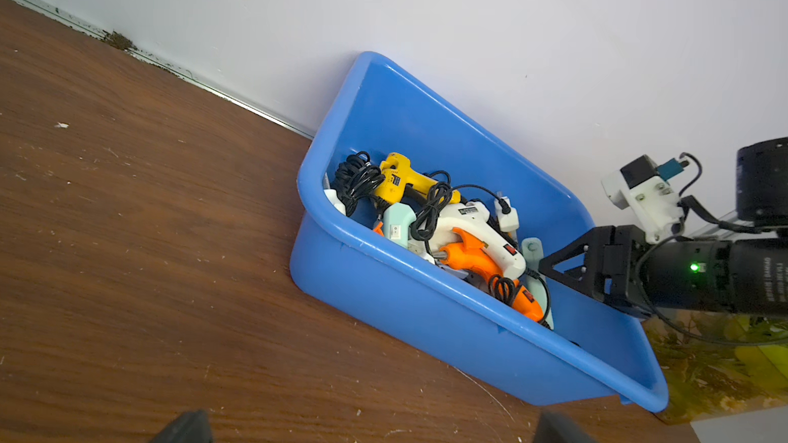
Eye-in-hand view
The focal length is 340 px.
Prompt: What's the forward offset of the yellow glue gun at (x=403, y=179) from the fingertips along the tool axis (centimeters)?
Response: Approximately 33.4 centimeters.

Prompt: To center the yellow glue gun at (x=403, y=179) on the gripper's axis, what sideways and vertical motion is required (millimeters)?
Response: Right: 47 millimeters, down: 58 millimeters.

